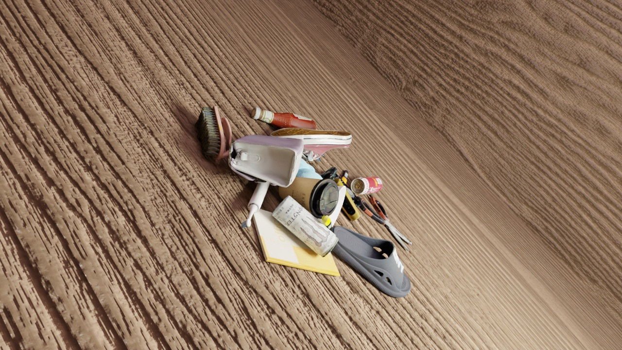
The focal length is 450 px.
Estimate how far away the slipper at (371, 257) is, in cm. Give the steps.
Edge pixels: (333, 227), (410, 289)
Real size across the line of sight ≈ 24.0 cm
Size in pixels = √((410 - 333)² + (289 - 227)²) = 99 px
Depth = focal length · real size / size in pixels = 450 · 24.0 / 99 = 109.1 cm
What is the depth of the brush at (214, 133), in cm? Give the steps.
Edge pixels: (205, 107), (219, 160)
Real size across the line of sight ≈ 12.5 cm
Size in pixels = √((219 - 205)² + (160 - 107)²) = 55 px
Depth = focal length · real size / size in pixels = 450 · 12.5 / 55 = 102.3 cm
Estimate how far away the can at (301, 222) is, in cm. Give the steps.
Edge pixels: (279, 204), (332, 249)
Real size across the line of sight ≈ 15.2 cm
Size in pixels = √((332 - 279)² + (249 - 204)²) = 70 px
Depth = focal length · real size / size in pixels = 450 · 15.2 / 70 = 97.7 cm
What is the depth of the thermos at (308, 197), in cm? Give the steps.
Edge pixels: (279, 195), (338, 195)
Real size across the line of sight ≈ 13.7 cm
Size in pixels = 338 - 279 = 59 px
Depth = focal length · real size / size in pixels = 450 · 13.7 / 59 = 104.5 cm
